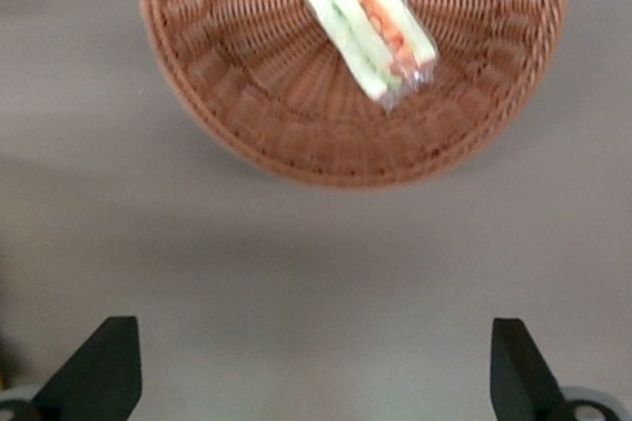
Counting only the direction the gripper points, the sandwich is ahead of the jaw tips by 229 mm.
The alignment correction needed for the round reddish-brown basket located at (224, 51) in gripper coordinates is 96 mm to the left and 65 mm up.
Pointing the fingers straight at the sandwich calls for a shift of 9 mm to the right and 96 mm up.
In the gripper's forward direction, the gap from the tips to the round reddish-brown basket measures 320 mm.
